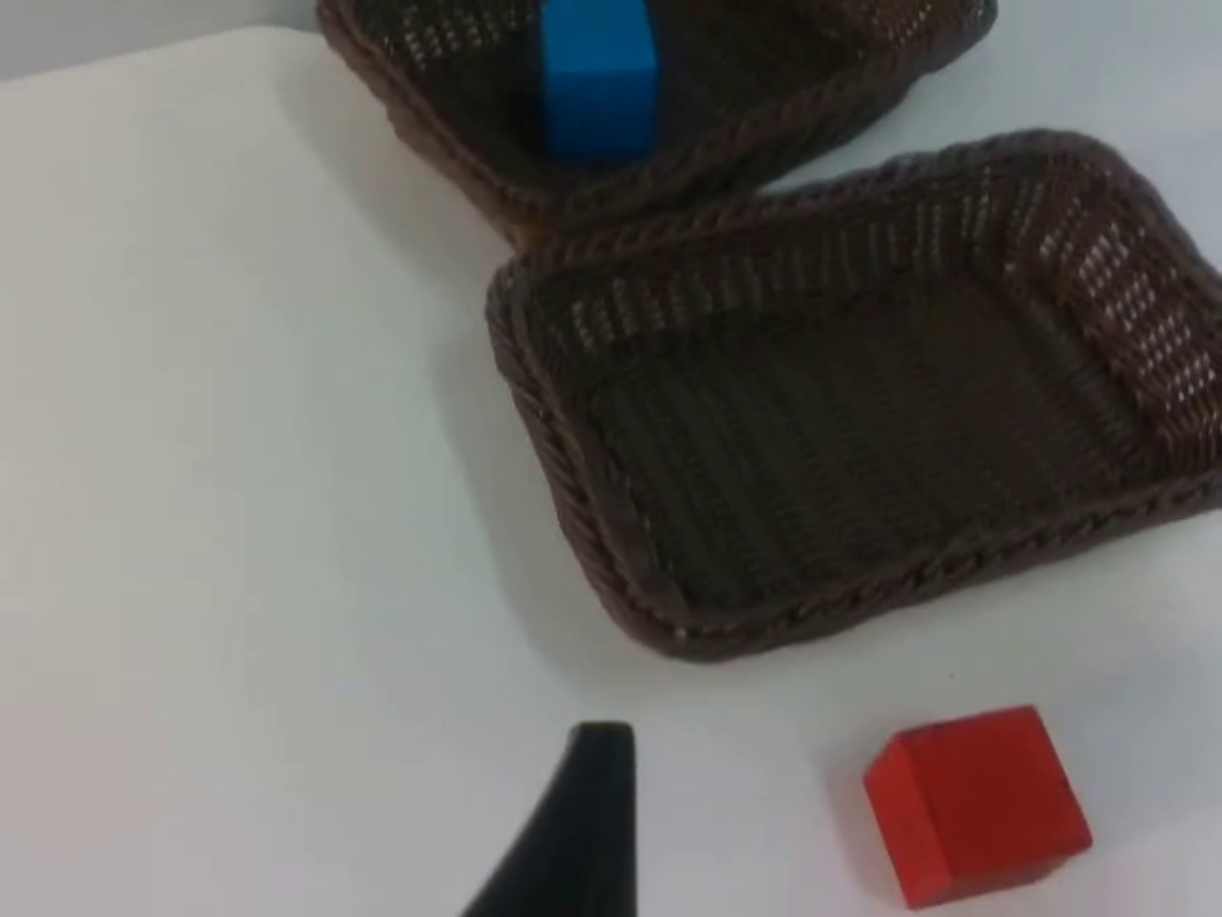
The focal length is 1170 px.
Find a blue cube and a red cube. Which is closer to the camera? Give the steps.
Blue cube: pixel (600, 58), depth ≈ 52.7 cm
Red cube: pixel (978, 812), depth ≈ 37.4 cm
Compare the depths: 37.4 < 52.7
Answer: red cube
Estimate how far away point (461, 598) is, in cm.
45.5
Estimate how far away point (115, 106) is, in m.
0.594
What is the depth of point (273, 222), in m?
0.557
